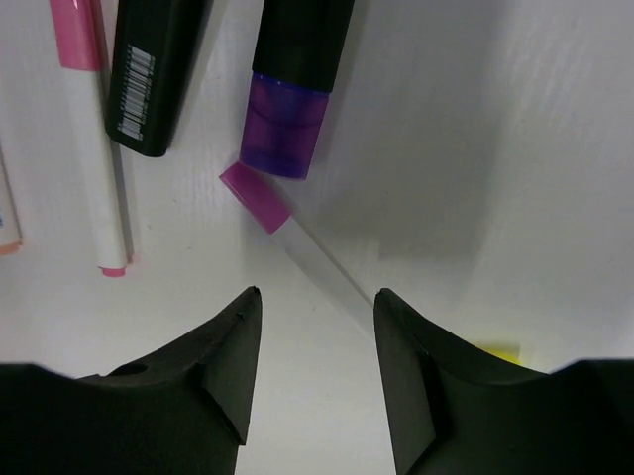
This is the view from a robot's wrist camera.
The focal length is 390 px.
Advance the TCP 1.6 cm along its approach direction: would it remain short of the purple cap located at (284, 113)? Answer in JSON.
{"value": true}
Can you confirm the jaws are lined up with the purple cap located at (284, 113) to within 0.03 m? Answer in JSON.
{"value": false}
